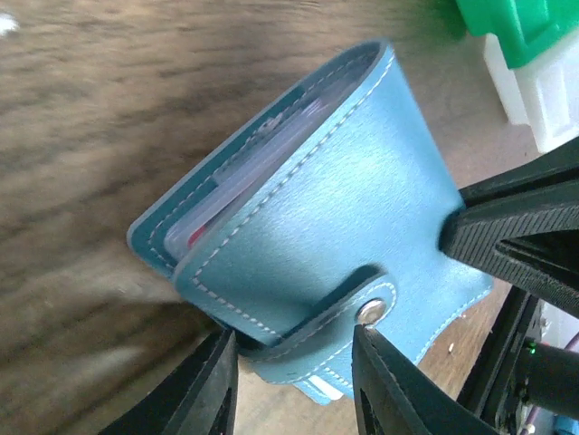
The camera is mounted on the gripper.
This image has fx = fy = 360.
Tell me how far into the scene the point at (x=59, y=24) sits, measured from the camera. ~71 mm.
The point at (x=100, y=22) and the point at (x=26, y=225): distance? ~46 mm.
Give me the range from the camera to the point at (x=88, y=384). ~79 mm.
